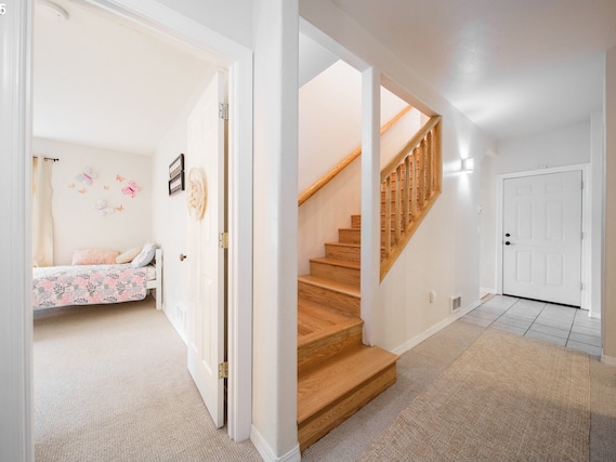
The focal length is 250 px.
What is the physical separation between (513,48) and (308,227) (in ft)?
7.64

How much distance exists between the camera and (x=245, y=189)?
1.32 meters

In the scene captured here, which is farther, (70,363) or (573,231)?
(573,231)

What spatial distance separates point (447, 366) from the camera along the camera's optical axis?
207cm

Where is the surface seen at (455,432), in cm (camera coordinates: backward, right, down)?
(-141, 81, 111)

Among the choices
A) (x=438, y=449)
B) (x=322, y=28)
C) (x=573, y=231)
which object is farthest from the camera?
(x=573, y=231)

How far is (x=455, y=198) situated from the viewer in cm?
302

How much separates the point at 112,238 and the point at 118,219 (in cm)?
34

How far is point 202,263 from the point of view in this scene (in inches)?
65.5

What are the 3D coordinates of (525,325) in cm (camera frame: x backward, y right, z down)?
(-297, 249, 108)

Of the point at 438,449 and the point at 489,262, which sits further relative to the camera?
the point at 489,262

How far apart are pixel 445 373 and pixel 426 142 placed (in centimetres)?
213

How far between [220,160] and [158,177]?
10.2ft

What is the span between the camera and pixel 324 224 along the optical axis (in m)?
3.04

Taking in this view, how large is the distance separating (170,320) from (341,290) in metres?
2.20

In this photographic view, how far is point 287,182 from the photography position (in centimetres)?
117

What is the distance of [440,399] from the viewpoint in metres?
1.67

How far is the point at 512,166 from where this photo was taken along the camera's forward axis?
4.15 meters

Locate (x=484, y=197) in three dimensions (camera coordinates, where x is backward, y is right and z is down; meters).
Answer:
(-4.39, 3.00, -0.58)

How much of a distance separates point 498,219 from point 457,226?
6.01 ft

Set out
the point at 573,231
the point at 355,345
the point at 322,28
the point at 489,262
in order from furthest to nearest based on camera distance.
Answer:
the point at 489,262, the point at 573,231, the point at 355,345, the point at 322,28

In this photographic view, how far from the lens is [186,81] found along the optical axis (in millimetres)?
2279

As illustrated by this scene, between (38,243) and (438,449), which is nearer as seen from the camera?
(438,449)
